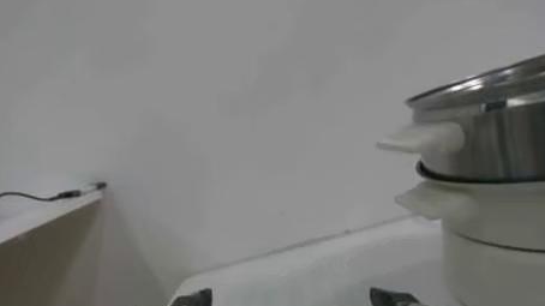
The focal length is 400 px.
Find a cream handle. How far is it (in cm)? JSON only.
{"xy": [437, 138], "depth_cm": 31.0}
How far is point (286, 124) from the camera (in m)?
0.687
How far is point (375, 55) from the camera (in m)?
0.655
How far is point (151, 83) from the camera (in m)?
0.680
